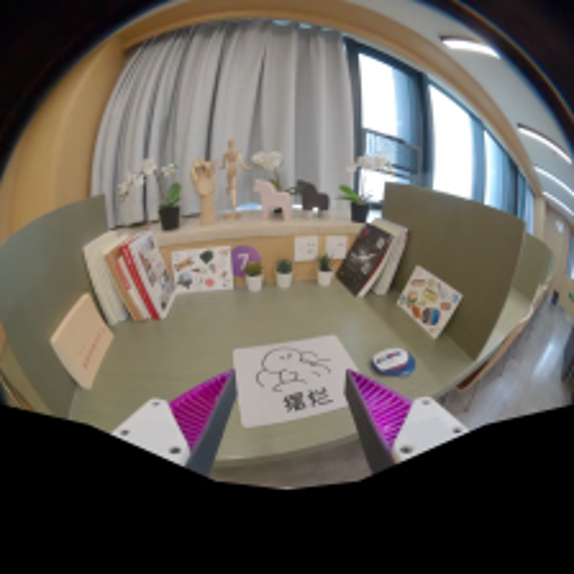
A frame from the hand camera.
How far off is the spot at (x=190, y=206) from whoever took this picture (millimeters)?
915 millimeters
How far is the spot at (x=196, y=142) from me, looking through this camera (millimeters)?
777 millimeters
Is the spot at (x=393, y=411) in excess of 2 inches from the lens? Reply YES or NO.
YES
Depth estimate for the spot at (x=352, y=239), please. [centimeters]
82 centimeters
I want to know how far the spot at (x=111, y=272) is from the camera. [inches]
19 inches
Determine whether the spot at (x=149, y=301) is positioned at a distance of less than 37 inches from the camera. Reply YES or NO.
YES
